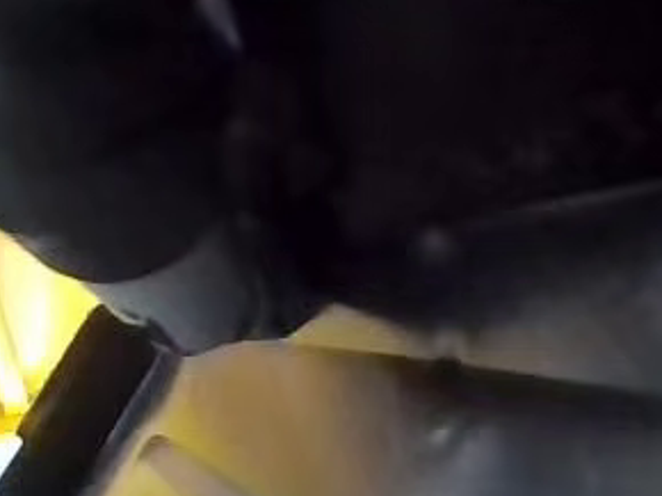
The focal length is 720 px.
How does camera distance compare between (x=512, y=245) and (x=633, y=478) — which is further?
(x=512, y=245)

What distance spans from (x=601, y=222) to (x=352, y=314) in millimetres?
38

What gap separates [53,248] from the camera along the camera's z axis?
0.083 metres

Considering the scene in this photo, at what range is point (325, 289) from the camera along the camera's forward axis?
0.100 metres

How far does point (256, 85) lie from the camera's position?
8.3 cm

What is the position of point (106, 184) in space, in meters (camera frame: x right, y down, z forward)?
(-0.023, -0.006, 0.077)

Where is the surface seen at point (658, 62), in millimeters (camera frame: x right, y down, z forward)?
(27, -15, 61)

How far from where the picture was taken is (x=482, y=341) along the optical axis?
0.077m

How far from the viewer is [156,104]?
0.243 feet

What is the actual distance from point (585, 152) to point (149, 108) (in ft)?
0.138

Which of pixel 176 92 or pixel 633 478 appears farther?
pixel 176 92

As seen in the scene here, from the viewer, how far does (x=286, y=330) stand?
0.354 feet

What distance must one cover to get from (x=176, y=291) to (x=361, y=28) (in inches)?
1.53

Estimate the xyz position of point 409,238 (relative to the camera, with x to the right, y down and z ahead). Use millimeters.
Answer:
(10, -1, 87)

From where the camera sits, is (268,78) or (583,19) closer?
(583,19)

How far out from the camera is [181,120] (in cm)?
7.8

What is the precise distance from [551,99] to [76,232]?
50mm

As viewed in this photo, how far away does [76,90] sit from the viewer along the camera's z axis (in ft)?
0.223

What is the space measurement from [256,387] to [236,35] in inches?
2.35

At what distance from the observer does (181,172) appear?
0.081 m

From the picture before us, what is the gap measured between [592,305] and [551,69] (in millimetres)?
21
